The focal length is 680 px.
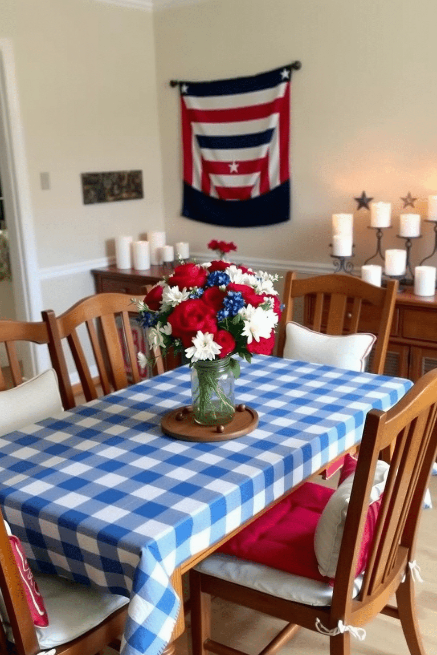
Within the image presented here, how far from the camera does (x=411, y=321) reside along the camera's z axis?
10.6ft

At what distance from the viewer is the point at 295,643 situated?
213 cm

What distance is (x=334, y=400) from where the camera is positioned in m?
2.08

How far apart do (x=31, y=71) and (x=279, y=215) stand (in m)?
1.66

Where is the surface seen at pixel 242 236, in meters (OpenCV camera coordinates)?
(0.16, -0.59, 4.38)

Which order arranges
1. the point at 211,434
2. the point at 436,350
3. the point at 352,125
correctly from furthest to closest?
the point at 352,125, the point at 436,350, the point at 211,434

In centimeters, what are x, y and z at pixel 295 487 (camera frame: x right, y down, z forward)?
(20, 41, 174)

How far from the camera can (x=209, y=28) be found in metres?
4.21

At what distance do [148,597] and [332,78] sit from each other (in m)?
3.19

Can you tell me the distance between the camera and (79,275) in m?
4.38

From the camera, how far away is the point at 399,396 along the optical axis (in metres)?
2.17

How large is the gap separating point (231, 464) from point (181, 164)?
10.8 ft

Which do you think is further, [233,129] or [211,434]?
[233,129]

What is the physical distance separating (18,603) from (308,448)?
78 centimetres

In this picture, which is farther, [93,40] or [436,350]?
[93,40]

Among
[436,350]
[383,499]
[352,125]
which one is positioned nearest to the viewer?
[383,499]

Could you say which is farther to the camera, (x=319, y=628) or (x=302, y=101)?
(x=302, y=101)

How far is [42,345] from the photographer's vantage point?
4132mm

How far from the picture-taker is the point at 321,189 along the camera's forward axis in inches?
156

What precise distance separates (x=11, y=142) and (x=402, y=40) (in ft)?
7.17

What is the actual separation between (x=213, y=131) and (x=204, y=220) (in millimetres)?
575

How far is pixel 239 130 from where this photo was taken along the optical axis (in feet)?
13.9

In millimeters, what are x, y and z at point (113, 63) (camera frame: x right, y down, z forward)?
(-668, -1684, 4339)
